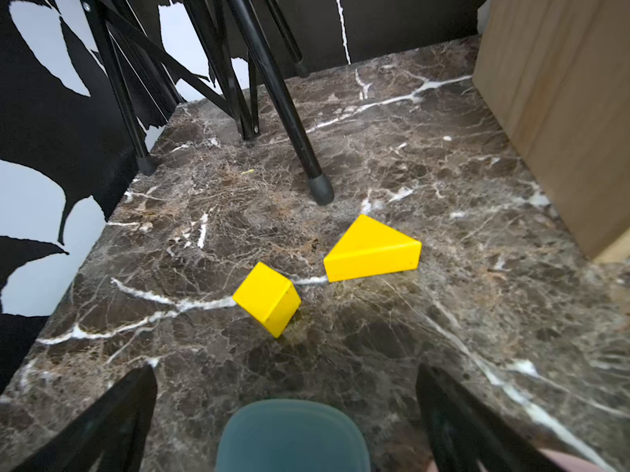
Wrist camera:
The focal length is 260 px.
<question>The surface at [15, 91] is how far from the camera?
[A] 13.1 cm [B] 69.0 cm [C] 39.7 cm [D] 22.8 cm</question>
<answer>[D] 22.8 cm</answer>
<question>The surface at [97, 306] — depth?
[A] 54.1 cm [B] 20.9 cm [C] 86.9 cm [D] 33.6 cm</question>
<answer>[B] 20.9 cm</answer>
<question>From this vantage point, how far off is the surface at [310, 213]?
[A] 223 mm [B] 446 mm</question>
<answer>[A] 223 mm</answer>
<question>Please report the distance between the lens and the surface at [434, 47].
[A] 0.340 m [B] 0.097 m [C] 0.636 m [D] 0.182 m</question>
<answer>[A] 0.340 m</answer>
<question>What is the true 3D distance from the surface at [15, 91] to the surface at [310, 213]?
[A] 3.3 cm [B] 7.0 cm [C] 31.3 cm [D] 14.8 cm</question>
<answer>[C] 31.3 cm</answer>
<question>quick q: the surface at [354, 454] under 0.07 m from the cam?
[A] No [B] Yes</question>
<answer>[A] No</answer>
